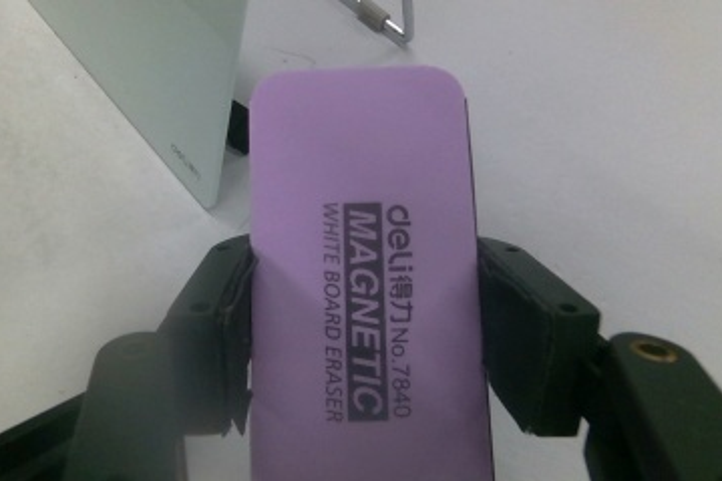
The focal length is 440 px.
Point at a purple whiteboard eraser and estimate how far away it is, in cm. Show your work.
Position in the image: (369, 417)
Edges: (256, 274), (477, 274)
Apparent span = 477 - 256 = 221 px
Real span ≈ 4.2 cm
Distance from the camera = focal length × real span / apparent span = 440 × 4.2 / 221 = 8.4 cm
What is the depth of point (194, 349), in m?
0.07
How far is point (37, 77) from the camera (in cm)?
22.7
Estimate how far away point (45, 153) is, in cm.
20.6
